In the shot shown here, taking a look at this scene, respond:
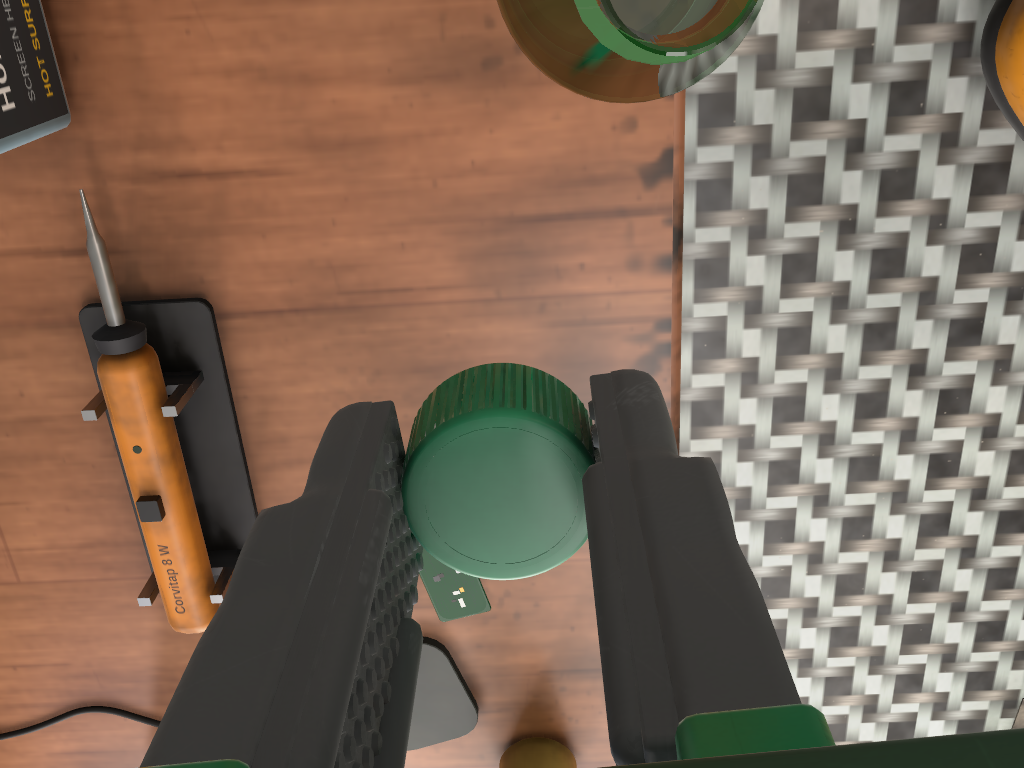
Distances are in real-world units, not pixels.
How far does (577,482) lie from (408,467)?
0.084 ft

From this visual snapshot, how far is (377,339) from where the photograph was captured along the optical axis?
349 mm

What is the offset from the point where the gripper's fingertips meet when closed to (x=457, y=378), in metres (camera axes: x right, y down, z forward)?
(-0.007, -0.014, -0.003)

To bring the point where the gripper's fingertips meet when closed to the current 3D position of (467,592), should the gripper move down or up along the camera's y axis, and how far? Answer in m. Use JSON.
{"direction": "down", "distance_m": 0.078}

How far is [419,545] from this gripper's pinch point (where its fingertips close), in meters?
0.020

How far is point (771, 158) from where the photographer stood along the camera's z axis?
1059 millimetres

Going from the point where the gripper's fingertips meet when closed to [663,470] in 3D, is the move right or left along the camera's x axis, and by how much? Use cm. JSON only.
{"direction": "right", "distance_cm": 2.0}

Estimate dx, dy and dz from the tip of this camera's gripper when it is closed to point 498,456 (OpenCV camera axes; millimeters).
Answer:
(-1, -2, -15)

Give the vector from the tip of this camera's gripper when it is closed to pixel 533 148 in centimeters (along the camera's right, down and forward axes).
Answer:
(0.9, -9.4, 16.4)

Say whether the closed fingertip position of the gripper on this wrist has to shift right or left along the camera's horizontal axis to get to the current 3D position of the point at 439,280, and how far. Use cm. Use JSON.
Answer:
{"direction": "left", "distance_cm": 2.5}

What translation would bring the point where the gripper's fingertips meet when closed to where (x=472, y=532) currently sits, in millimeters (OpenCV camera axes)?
(-5, 10, -9)

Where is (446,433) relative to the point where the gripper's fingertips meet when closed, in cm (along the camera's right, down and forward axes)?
(-0.8, -0.5, -1.6)

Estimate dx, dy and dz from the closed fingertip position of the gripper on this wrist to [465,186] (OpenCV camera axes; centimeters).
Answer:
(-1.5, -8.2, 17.0)

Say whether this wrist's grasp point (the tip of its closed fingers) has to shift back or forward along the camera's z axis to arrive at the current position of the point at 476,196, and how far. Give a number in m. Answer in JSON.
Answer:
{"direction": "forward", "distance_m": 0.172}

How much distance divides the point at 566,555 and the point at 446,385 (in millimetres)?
33

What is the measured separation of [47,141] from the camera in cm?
31.9

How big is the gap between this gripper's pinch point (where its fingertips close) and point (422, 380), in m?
0.207

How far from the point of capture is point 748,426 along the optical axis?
121.0cm

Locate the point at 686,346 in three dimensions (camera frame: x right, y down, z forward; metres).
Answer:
(0.220, -0.047, 1.162)

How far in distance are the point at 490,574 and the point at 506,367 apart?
0.033 meters
